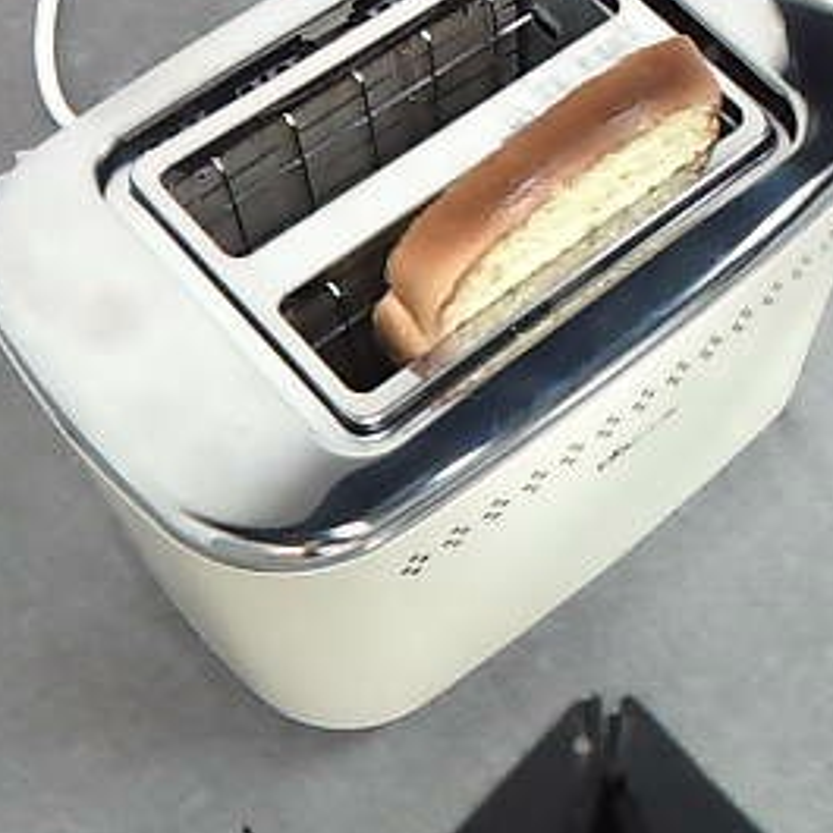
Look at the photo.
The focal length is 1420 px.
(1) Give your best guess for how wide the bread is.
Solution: around 3.1 centimeters
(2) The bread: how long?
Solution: around 10.6 centimeters
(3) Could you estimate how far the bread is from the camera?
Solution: around 36.2 centimeters
